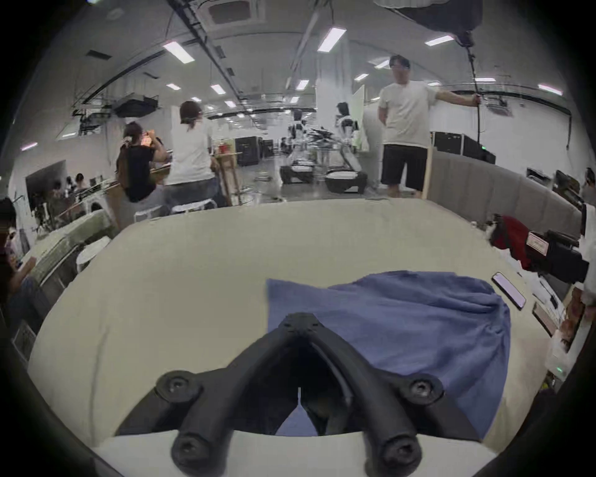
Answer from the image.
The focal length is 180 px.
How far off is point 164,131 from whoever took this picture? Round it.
165 in
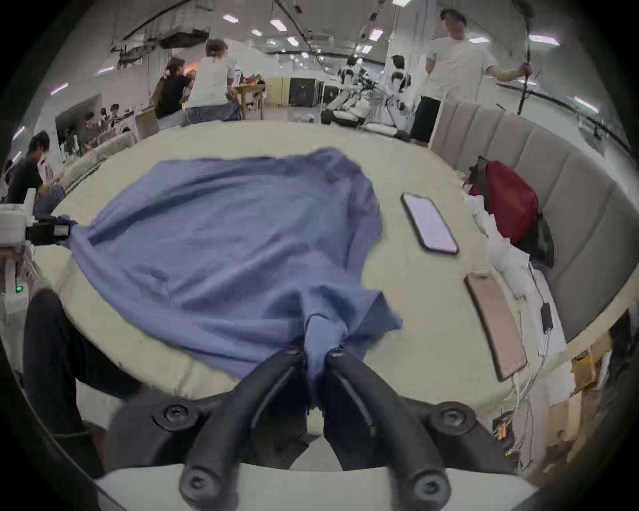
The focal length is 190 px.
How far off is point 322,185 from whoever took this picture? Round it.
13 in
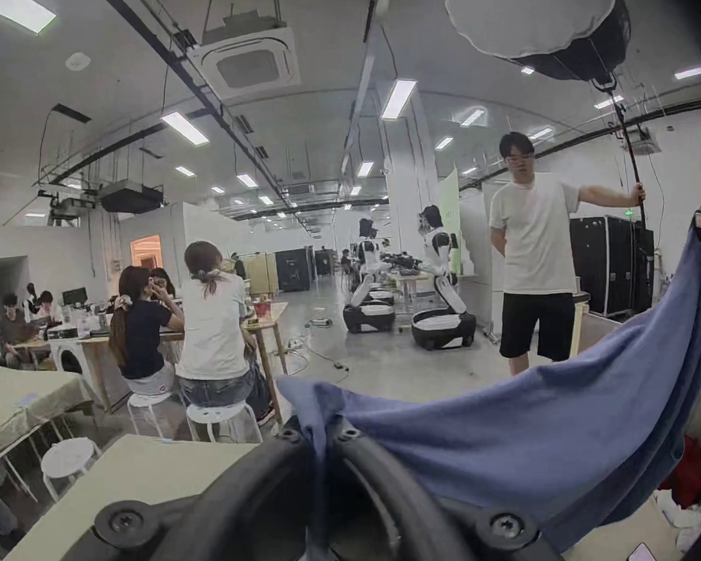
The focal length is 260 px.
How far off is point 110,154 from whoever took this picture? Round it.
172 in
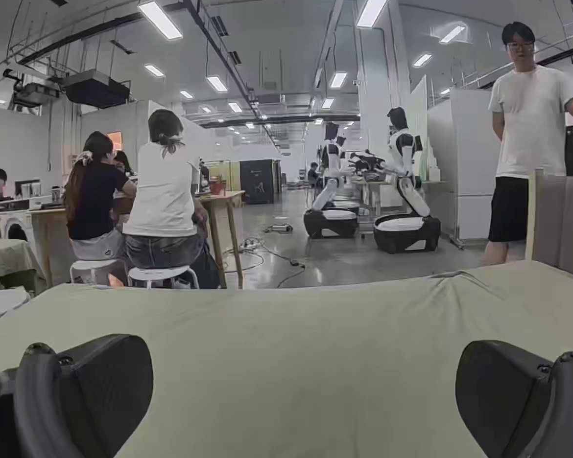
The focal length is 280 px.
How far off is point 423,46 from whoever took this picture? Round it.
212 in
